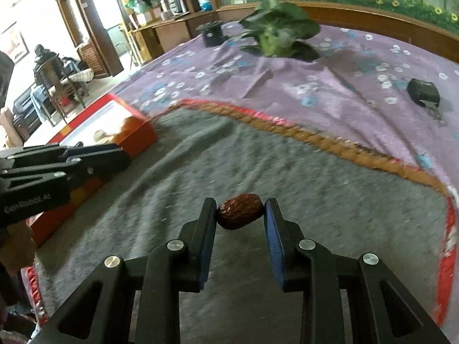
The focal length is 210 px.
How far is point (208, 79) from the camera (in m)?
0.374
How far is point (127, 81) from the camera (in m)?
0.474
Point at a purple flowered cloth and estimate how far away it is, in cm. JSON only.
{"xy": [351, 94], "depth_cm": 23.6}
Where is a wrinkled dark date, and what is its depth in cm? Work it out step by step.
Position in the image: (241, 210)
Edges: (232, 197), (245, 224)
Size in pixels = sqrt((245 - 232)^2 + (224 - 197)^2) = 30 px
Actual size: about 1.7 cm
Depth = focal length * actual size / size in pixels = 210 * 1.7 / 30 = 11.9 cm
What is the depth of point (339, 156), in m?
0.188
